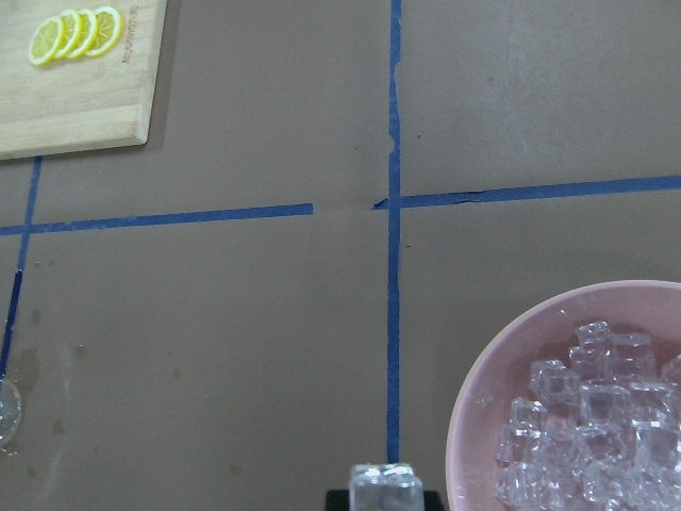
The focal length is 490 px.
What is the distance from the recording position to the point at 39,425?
0.464 m

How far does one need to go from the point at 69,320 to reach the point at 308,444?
0.271m

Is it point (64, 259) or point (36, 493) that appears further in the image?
point (64, 259)

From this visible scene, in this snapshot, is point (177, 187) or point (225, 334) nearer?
point (225, 334)

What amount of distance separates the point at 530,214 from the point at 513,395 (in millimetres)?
140

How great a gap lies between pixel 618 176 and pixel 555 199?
0.155ft

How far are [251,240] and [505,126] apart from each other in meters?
0.238

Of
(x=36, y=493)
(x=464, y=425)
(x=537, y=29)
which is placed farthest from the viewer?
(x=36, y=493)

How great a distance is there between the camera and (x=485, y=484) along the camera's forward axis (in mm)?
308

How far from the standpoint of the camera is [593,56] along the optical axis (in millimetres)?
393

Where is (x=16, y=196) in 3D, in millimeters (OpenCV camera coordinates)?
(-359, -63, 541)

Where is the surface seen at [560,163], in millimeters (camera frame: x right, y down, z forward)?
(170, -70, 382)

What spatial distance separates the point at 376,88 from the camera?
44.3 cm

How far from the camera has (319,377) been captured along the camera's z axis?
0.398 m

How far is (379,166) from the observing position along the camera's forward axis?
42.5 centimetres

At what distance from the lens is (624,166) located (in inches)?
14.49

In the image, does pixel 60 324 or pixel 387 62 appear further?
pixel 60 324

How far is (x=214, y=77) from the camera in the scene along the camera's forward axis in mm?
500

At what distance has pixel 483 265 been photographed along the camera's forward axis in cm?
38.1

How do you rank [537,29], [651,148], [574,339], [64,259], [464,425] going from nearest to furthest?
[464,425]
[574,339]
[651,148]
[537,29]
[64,259]

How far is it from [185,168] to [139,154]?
0.060 metres

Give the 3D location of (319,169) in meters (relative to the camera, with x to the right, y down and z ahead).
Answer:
(-0.020, -0.075, 0.441)

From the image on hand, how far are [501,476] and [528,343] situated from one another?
0.294 ft
